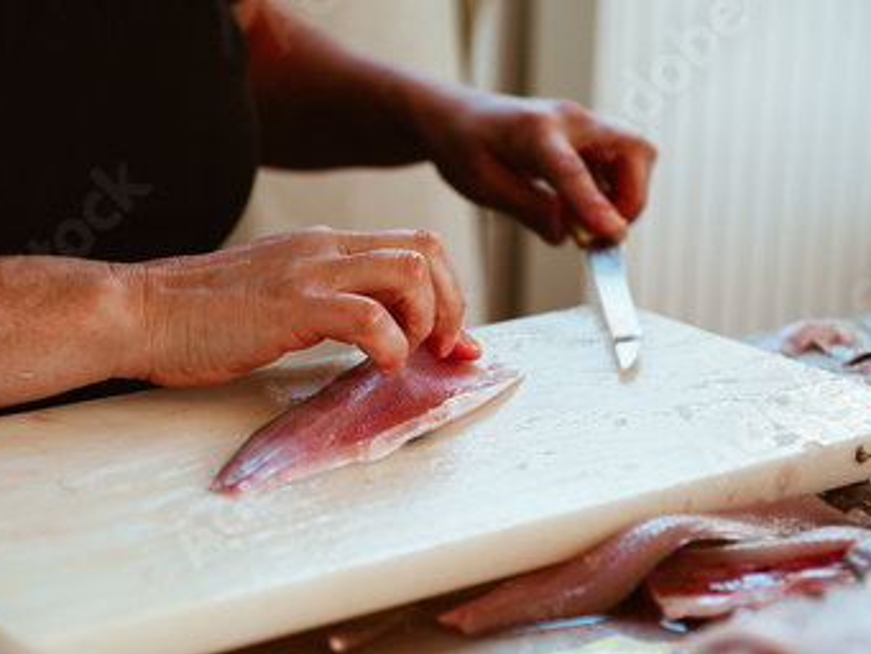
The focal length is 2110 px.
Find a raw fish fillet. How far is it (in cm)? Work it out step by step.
Position in the image: (361, 420)
Opposite edges: (213, 484), (514, 369)
Apparent span = √((514 - 213)² + (484 - 369)²) = 322 px
Physical span ≈ 16.1 cm
Depth = focal length · physical span / apparent span = 2110 · 16.1 / 322 = 105.5 cm
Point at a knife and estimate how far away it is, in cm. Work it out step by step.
Position in the image: (614, 295)
Opposite edges: (596, 236), (632, 369)
Apparent span = √((632 - 596)² + (369 - 236)²) = 138 px
Physical span ≈ 8.2 cm
Depth = focal length · physical span / apparent span = 2110 · 8.2 / 138 = 125.4 cm
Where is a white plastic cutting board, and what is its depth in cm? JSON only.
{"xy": [330, 542], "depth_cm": 94.1}
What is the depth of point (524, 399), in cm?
111.0
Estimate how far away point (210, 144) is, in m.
1.351
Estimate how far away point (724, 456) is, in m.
1.027
